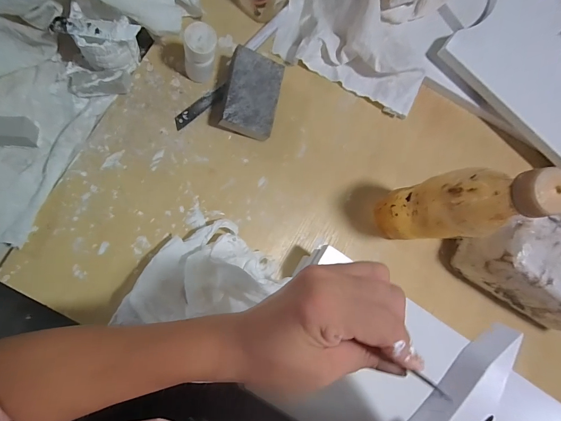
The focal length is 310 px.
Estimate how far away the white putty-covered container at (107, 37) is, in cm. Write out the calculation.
Edge pixels: (96, 0), (96, 70)
Real size ≈ 8.4 cm
Apparent size = 70 − 0 = 70 px
Distance = focal length × real size ÷ apparent size = 310 × 8.4 ÷ 70 = 37.2 cm
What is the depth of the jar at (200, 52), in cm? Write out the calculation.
Edge pixels: (200, 21), (200, 83)
Real size ≈ 7.6 cm
Apparent size = 83 − 21 = 62 px
Distance = focal length × real size ÷ apparent size = 310 × 7.6 ÷ 62 = 38.0 cm
